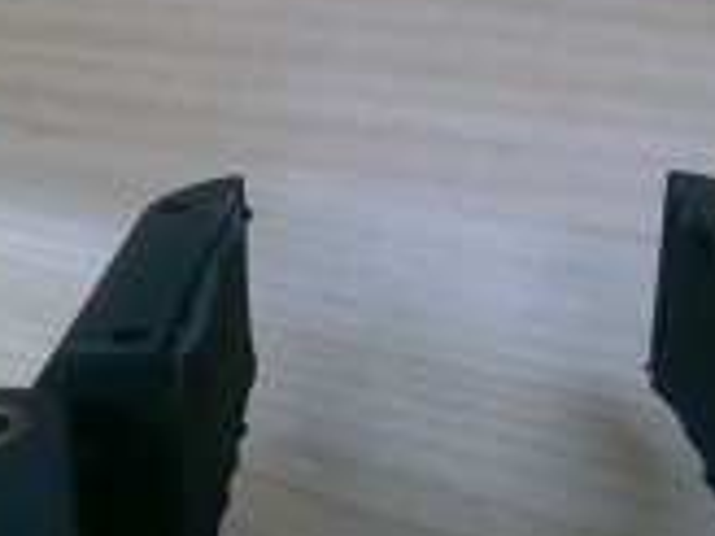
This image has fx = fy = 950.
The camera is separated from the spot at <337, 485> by 11.5 cm.
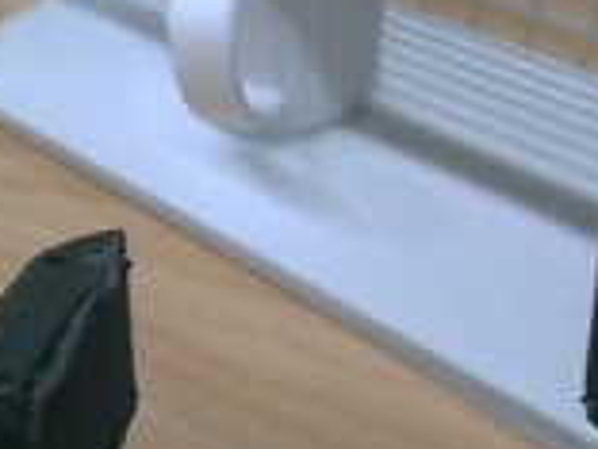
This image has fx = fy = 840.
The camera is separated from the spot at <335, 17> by 28.1 cm.
